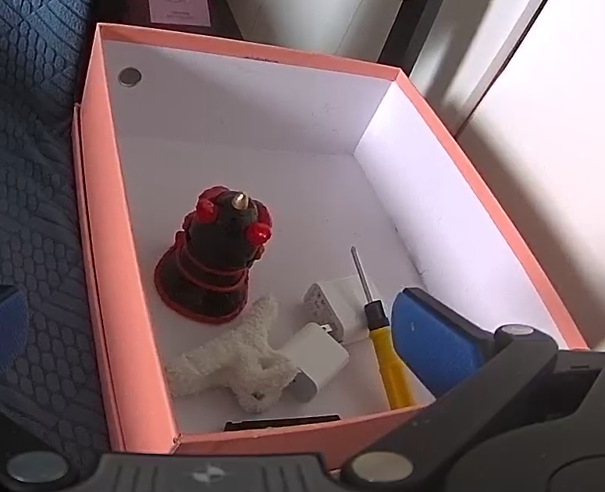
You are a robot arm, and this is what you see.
foreground pick, pixel (205, 290) vs pixel (199, 31): Pixel (205, 290)
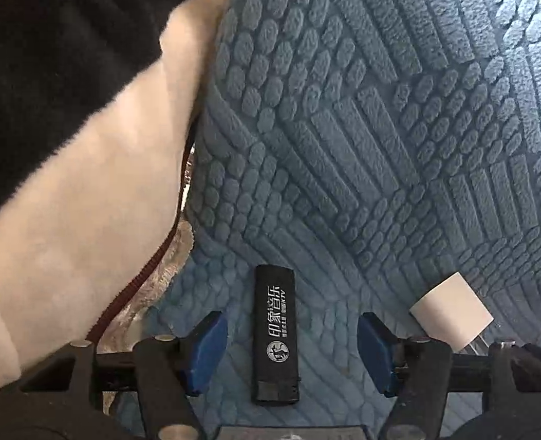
foreground pick, pixel (12, 62) vs pixel (454, 55): Pixel (12, 62)
